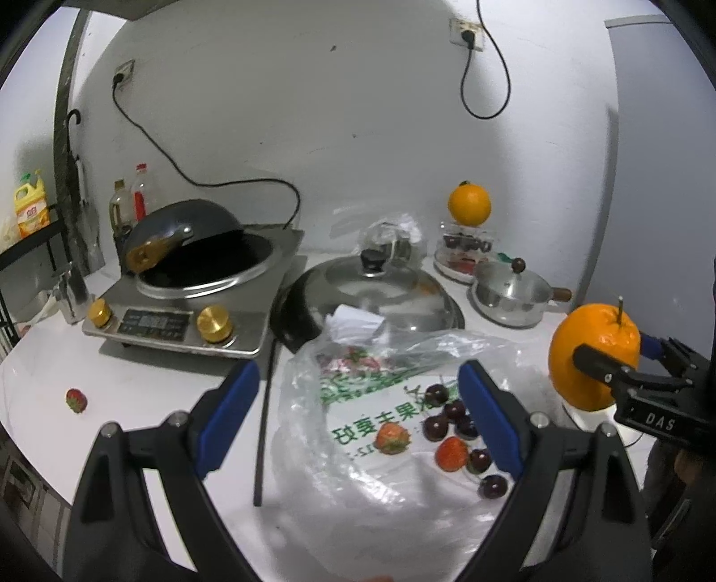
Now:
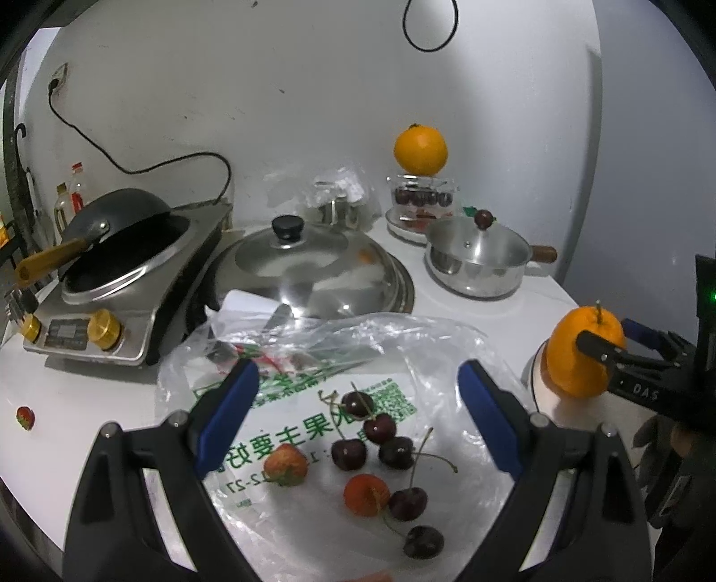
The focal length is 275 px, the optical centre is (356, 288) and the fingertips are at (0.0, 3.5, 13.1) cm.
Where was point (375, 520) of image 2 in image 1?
[457, 473]
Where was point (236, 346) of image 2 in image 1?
[348, 348]
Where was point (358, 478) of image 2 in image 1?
[447, 443]
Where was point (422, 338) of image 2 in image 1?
[485, 346]
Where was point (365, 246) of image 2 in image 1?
[425, 280]
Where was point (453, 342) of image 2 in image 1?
[504, 351]
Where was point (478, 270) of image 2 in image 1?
[513, 304]
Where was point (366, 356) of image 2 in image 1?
[443, 360]
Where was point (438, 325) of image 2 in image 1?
[493, 339]
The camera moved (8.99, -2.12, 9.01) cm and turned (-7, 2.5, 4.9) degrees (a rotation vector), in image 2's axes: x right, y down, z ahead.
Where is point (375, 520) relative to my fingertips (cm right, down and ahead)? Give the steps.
Same point in image 1: (457, 473)
Lens distortion: too large to triangulate
Estimated depth ≈ 14.8 cm
Right of the camera ≈ 1.4 cm
Down from the camera ≈ 17.1 cm
From the fingertips = (right, down, depth) - fingertips = (1.4, 17.1, 14.8) - (0.0, 3.5, 13.1) = (1.4, 13.6, 1.7) cm
Between the fingers? no
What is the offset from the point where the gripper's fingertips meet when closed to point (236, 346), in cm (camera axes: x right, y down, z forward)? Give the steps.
Same point in image 1: (348, 348)
Lens distortion: too large to triangulate
Estimated depth ≈ 22.7 cm
Right of the camera ≈ -10.8 cm
Down from the camera ≈ 5.2 cm
From the fingertips = (right, down, depth) - fingertips = (-10.8, 5.2, 22.7) - (0.0, 3.5, 13.1) = (-10.8, 1.7, 9.6) cm
Between the fingers? no
